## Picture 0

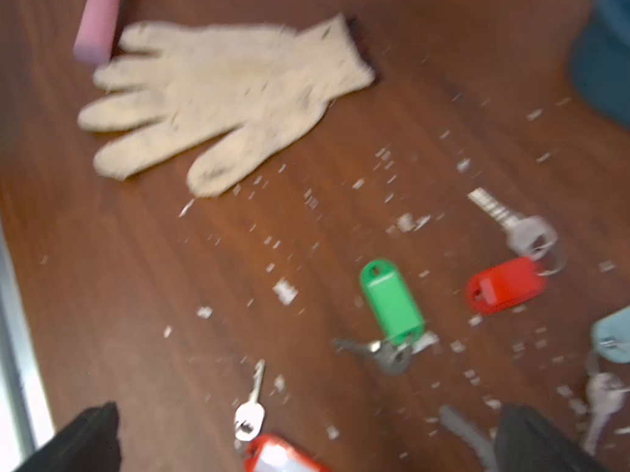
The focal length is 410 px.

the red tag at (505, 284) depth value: 9.8 inches
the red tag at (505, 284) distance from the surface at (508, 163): 3.4 inches
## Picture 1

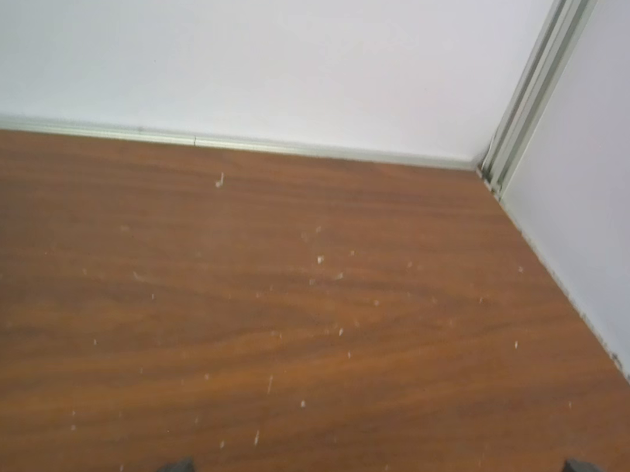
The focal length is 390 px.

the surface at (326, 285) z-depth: 12.6 inches
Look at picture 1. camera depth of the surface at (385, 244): 14.8 inches
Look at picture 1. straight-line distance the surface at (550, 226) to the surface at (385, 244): 8.2 inches
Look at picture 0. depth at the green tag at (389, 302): 9.9 inches
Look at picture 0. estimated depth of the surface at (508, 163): 11.4 inches
